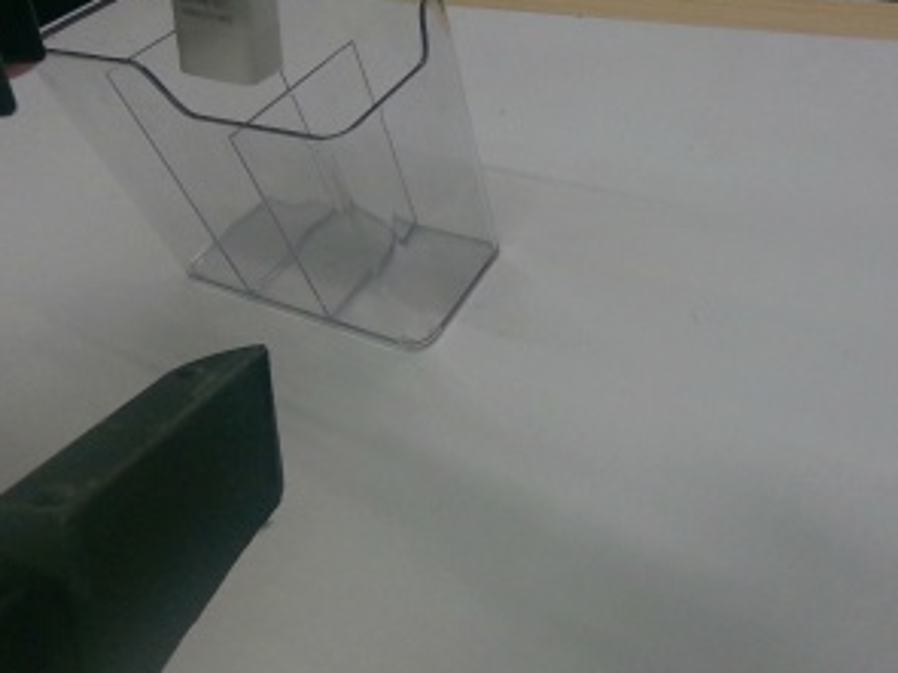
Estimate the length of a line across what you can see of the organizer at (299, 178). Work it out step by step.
True size: about 12.8 cm
Opposite edges: (117, 171), (476, 159)
Apparent size = sqrt((476 - 117)^2 + (171 - 159)^2) = 359 px
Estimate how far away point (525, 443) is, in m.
0.203
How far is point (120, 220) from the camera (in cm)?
32.8
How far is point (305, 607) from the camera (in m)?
0.178
